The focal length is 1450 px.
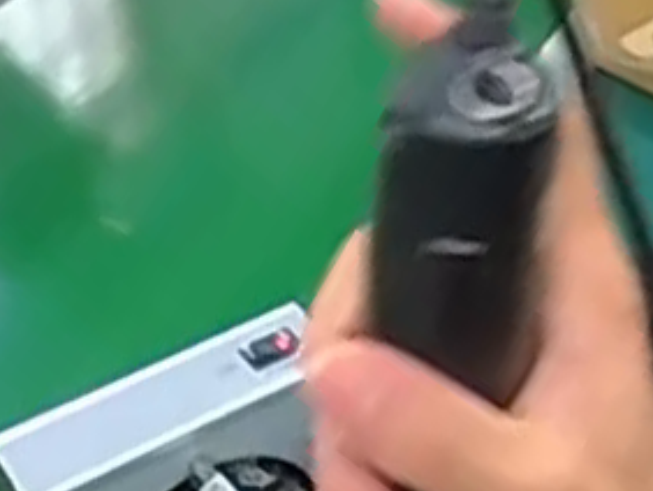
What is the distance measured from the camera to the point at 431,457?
0.971 feet

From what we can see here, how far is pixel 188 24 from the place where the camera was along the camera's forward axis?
1.950 metres

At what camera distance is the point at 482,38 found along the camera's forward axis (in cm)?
28.1

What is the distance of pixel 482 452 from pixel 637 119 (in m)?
0.642

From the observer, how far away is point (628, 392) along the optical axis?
326mm

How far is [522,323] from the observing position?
30.7 centimetres

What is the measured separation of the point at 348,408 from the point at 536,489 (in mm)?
45

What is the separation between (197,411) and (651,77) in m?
0.516

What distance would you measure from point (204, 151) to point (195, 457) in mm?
1548

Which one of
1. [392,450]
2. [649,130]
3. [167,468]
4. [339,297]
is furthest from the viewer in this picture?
[649,130]

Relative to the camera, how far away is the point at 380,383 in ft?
0.951

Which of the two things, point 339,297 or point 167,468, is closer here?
point 339,297

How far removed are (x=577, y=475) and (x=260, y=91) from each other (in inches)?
67.20

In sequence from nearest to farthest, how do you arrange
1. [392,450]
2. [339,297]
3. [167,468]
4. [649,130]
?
[392,450] → [339,297] → [167,468] → [649,130]

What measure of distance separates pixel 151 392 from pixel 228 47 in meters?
1.472

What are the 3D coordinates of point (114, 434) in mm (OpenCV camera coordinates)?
(-73, 65, 506)

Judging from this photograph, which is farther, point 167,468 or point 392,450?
point 167,468

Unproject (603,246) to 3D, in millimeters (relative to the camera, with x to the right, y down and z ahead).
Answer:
(62, 0, 322)

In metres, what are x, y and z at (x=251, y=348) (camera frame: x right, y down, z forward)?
(-0.027, 0.037, 0.522)

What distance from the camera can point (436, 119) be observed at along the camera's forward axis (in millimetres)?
272

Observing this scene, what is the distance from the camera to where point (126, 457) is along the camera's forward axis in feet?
1.645

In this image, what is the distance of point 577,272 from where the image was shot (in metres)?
0.317
